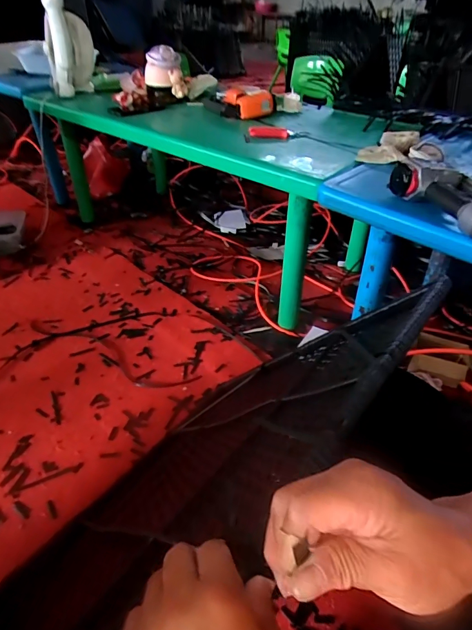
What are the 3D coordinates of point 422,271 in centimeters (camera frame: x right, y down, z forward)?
(60.4, -14.1, 129.7)

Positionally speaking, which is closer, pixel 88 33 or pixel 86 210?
pixel 88 33

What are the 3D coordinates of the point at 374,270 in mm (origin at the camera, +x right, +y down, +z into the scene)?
(287, -92, 831)

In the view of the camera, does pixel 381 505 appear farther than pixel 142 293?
No

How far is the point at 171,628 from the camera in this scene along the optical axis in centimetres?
20.4

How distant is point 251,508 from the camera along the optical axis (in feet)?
1.144

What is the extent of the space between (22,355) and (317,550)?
1105mm

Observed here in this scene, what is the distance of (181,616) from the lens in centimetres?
20.5

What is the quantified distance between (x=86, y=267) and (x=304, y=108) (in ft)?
2.978

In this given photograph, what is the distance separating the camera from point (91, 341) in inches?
44.96

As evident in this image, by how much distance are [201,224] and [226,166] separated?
76.3 centimetres

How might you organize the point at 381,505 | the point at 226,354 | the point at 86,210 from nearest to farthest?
the point at 381,505 < the point at 226,354 < the point at 86,210

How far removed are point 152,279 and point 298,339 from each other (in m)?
0.557

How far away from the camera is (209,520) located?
379 mm

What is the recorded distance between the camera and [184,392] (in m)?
1.010

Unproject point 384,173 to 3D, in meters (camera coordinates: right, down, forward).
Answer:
(0.296, -0.282, 0.798)

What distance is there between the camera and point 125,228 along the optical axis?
1.653 m

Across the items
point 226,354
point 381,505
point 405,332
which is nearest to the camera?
point 381,505

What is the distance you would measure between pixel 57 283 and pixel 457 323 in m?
1.284

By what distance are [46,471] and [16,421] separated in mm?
169

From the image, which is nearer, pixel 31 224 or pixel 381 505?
pixel 381 505

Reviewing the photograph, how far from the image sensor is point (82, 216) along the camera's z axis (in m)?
1.684

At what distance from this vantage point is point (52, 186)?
1767 millimetres
